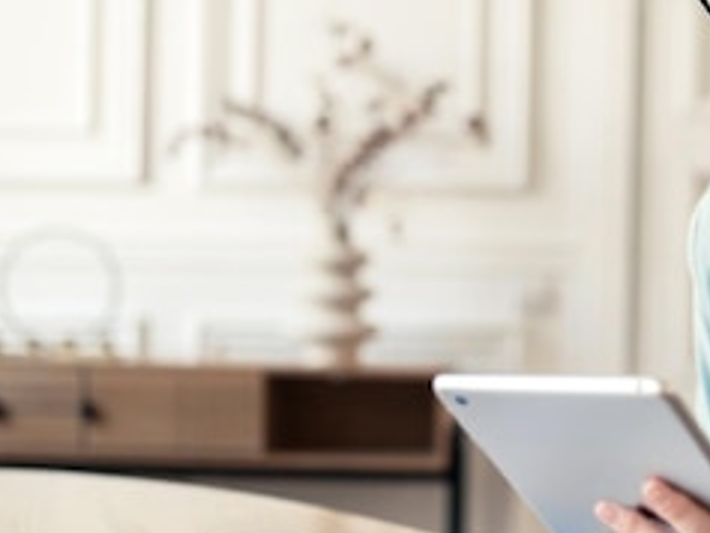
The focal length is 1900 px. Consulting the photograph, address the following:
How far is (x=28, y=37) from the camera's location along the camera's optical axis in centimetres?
404

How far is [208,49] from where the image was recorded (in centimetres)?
396

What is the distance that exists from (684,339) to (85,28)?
4.56 ft

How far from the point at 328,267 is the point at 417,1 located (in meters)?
0.65

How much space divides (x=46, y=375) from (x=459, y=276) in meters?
0.87

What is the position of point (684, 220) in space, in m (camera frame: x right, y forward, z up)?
(0.67, 3.86, 0.10)

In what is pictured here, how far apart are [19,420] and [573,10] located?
1371 mm

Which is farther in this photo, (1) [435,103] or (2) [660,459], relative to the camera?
(1) [435,103]

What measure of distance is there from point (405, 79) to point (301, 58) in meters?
0.22

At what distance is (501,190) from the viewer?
388cm

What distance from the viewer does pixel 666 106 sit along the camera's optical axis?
3851 millimetres

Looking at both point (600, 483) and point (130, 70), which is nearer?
point (600, 483)

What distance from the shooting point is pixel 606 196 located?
384 cm

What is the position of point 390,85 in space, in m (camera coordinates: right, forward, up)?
(0.07, 3.90, 0.37)

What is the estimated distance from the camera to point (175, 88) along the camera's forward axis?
13.1ft

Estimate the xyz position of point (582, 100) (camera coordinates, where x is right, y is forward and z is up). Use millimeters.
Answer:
(465, 3867, 340)

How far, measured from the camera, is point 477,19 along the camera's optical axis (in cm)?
389

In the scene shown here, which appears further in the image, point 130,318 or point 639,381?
point 130,318

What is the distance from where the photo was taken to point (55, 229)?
401 cm

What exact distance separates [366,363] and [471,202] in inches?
19.1

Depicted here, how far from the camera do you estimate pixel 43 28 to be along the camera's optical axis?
4.03m
